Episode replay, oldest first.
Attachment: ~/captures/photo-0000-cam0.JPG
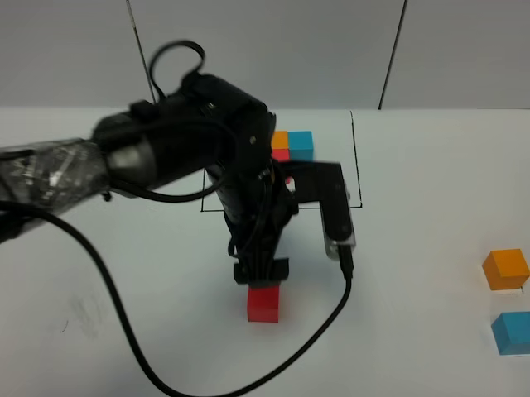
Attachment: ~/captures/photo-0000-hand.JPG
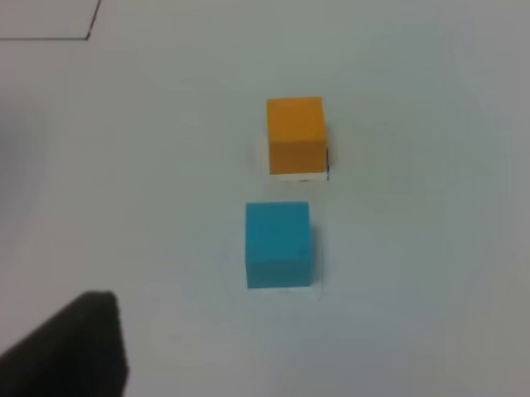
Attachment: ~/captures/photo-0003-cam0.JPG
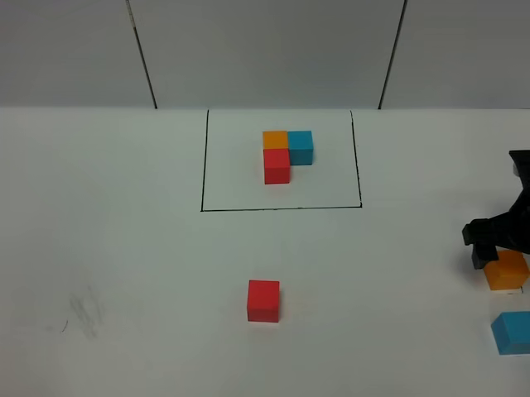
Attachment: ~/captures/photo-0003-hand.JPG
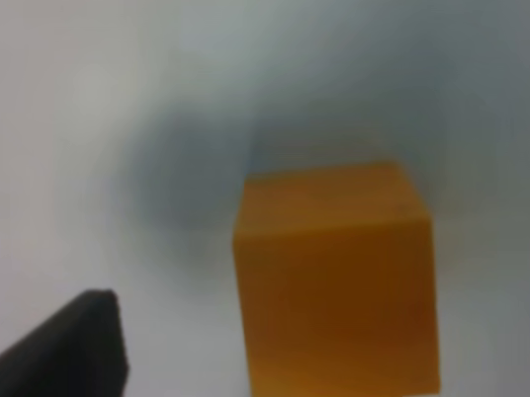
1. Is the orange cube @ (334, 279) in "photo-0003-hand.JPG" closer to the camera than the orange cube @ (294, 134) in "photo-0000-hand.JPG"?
yes
